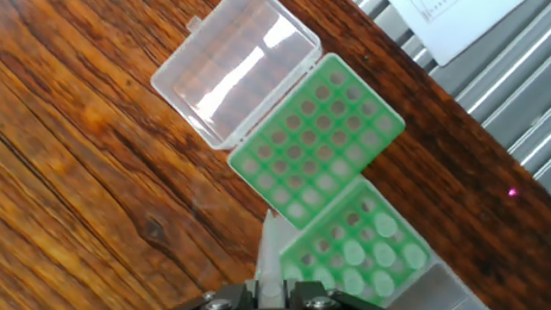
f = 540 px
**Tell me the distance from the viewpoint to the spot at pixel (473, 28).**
About 546 millimeters.

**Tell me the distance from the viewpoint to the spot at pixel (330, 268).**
About 442 millimeters.

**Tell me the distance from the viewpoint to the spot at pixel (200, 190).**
About 575 millimeters.

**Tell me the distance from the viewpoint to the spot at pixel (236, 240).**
About 583 millimeters.

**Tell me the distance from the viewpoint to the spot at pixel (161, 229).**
About 582 millimeters.

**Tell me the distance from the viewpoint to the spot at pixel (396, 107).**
About 560 millimeters.

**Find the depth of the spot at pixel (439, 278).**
About 485 millimeters.

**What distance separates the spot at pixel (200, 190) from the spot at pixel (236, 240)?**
About 67 millimeters.

